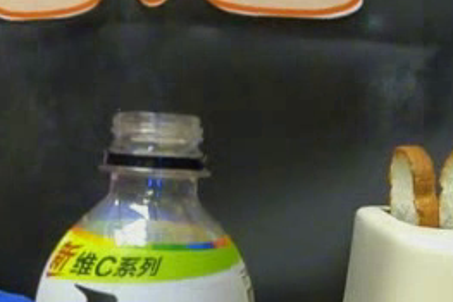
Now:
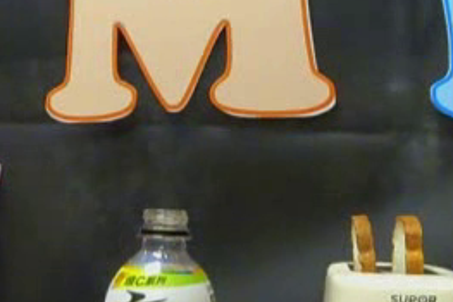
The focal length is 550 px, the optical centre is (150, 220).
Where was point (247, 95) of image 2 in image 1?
out of view
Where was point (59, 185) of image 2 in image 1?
[3, 100]
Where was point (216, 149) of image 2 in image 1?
[206, 55]
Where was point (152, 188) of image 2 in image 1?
[122, 103]
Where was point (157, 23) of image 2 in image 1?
out of view
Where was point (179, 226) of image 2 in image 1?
[186, 150]
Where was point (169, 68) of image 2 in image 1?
out of view
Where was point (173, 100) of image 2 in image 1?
out of view
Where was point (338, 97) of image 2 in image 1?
out of view
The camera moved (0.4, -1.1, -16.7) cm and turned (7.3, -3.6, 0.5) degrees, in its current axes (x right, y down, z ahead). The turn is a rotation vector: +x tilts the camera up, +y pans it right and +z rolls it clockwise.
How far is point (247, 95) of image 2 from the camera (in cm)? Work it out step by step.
Match in image 1: out of view, so can't triangulate
Depth ≈ 68.1 cm
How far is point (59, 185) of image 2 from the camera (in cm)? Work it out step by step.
Match in image 1: (3, 100)
Lens distortion: too large to triangulate
Depth ≈ 73.5 cm
